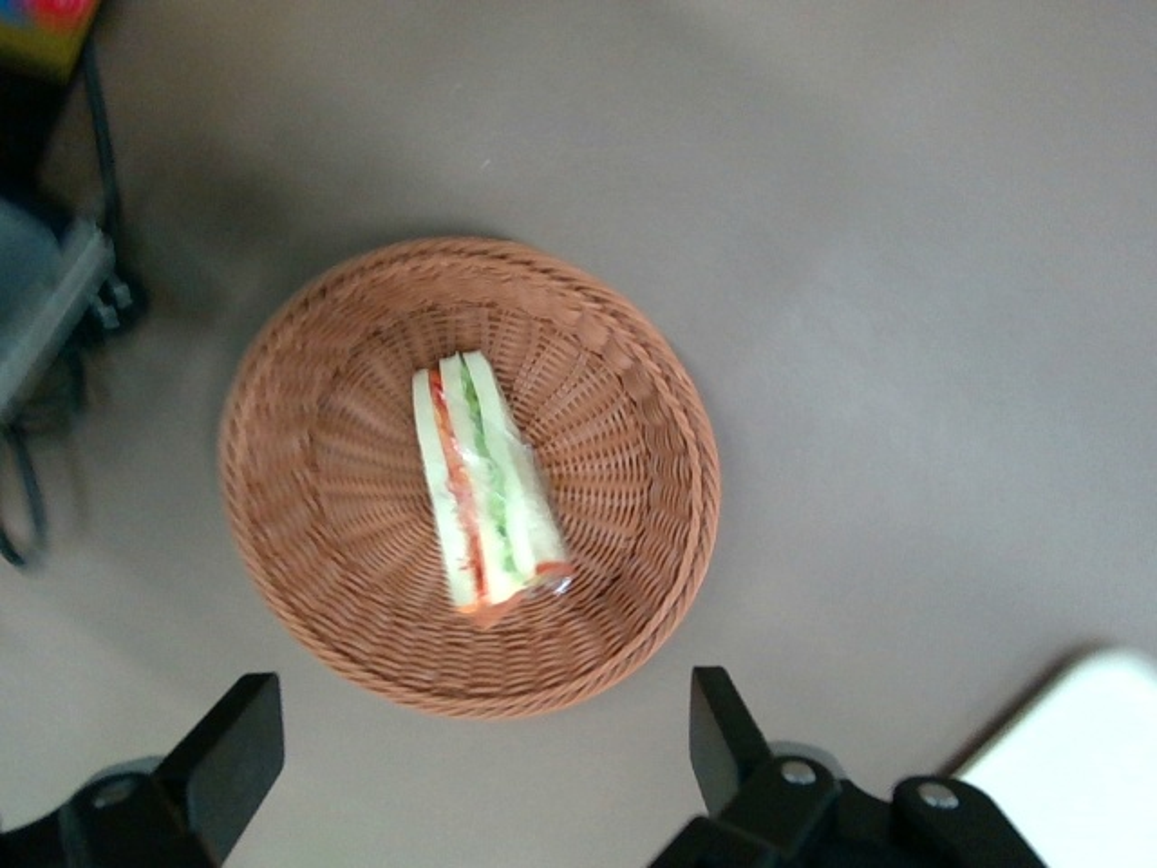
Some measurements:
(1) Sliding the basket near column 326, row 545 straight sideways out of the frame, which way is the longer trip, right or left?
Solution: right
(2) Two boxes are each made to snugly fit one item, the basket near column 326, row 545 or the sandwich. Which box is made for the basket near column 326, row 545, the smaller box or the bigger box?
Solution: the bigger box
